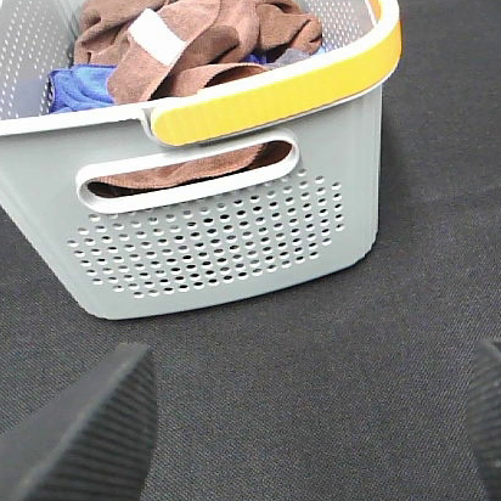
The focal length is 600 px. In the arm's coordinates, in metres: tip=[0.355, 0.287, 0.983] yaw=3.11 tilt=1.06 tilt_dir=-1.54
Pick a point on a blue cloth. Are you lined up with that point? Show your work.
Blue cloth: at (76, 84)
Where the gripper would land if it went straight down: below the image
Offset right in the image ≈ -0.208 m
Offset up in the image ≈ 0.354 m
Image right, in the arm's axes = (cos(yaw), sin(yaw)) = (cos(3.11), sin(3.11)) = (-1.000, 0.032)
Image up, in the arm's axes = (-sin(yaw), cos(yaw)) = (-0.032, -1.000)
Move = offset right · image right + offset up · image up = -0.208 · (-1.000, 0.032) + 0.354 · (-0.032, -1.000) = (0.197, -0.361) m
Goal = tip + move = (0.355, 0.287) + (0.197, -0.361) = (0.552, -0.074) m
Length of the move = √(0.197² + (-0.361)²) = 0.411 m
Lined up (within 0.02 m)? 0.411 ≥ 0.02, so no
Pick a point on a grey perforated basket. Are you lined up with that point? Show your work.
Grey perforated basket: at (226, 235)
Where the gripper would land if it went straight down: below the image
Offset right in the image ≈ -0.069 m
Offset up in the image ≈ 0.188 m
Image right, in the arm's axes = (cos(yaw), sin(yaw)) = (cos(3.11), sin(3.11)) = (-1.000, 0.032)
Image up, in the arm's axes = (-sin(yaw), cos(yaw)) = (-0.032, -1.000)
Move = offset right · image right + offset up · image up = -0.069 · (-1.000, 0.032) + 0.188 · (-0.032, -1.000) = (0.063, -0.190) m
Goal = tip + move = (0.355, 0.287) + (0.063, -0.190) = (0.418, 0.097) m
Length of the move = √(0.063² + (-0.190)²) = 0.200 m
Lined up (within 0.02 m)? 0.200 ≥ 0.02, so no
